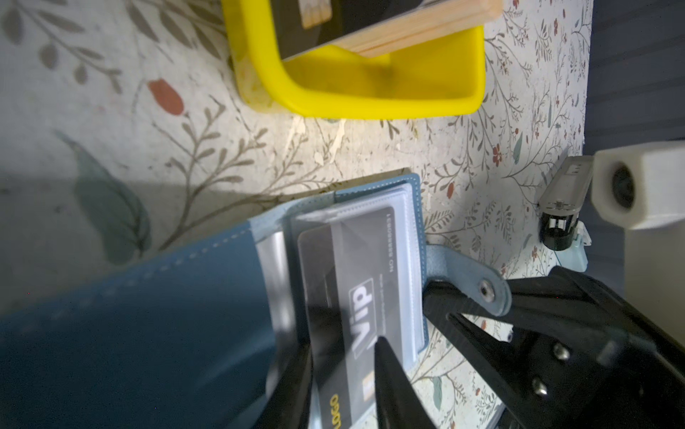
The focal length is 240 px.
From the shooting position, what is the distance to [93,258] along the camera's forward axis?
6.1cm

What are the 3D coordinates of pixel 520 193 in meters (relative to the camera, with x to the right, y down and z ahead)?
(0.185, -0.021, 0.250)

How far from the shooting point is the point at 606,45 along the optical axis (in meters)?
0.42

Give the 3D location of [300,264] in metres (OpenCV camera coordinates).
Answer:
(-0.014, 0.016, 0.082)

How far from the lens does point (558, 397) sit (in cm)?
10.5

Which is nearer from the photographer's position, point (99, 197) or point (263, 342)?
point (99, 197)

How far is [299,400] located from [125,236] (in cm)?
6.4

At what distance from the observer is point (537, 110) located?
26.4cm

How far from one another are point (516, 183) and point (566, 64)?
8.61 inches

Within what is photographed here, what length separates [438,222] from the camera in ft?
0.52

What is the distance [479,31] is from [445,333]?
0.14 m

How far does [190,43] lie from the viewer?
0.07 metres

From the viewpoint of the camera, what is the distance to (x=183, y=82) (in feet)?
0.23

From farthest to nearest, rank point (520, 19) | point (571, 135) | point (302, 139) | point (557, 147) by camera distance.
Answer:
point (571, 135) → point (557, 147) → point (520, 19) → point (302, 139)

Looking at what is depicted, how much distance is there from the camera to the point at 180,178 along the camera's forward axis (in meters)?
0.07

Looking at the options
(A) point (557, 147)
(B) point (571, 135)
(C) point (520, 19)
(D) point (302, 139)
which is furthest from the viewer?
(B) point (571, 135)

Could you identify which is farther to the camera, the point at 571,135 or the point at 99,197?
the point at 571,135

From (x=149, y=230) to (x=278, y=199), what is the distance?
0.129ft

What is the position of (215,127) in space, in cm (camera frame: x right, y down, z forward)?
(-4.0, -2.5, 7.5)

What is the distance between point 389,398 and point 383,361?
0.01 metres

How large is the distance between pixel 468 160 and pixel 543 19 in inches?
8.26

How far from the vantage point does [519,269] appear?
0.872ft

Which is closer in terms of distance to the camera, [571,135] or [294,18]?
[294,18]
